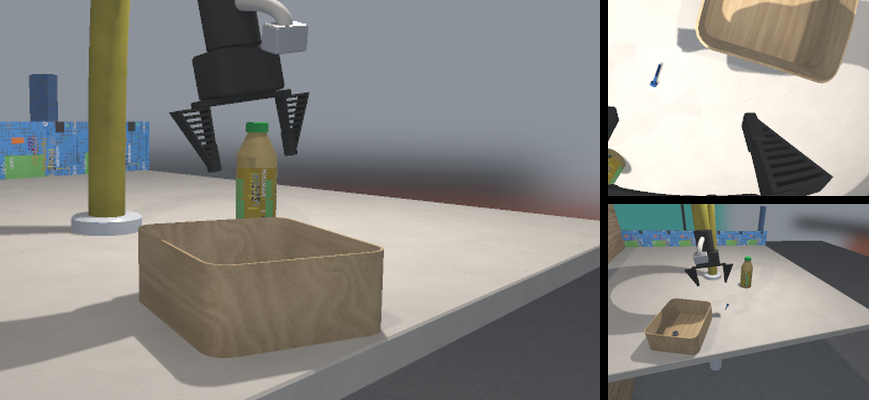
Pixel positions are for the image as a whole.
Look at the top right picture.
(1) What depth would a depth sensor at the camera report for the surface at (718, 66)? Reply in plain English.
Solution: The surface at (718, 66) sits 8.5 inches from the camera.
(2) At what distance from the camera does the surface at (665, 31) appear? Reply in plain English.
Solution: From the lens, the surface at (665, 31) is about 7.5 inches away.
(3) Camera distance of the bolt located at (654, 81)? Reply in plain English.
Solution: The camera is separated from the bolt located at (654, 81) by 8.3 inches.
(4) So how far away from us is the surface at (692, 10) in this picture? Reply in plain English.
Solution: Looking through the camera, the surface at (692, 10) is about 7.2 inches away.
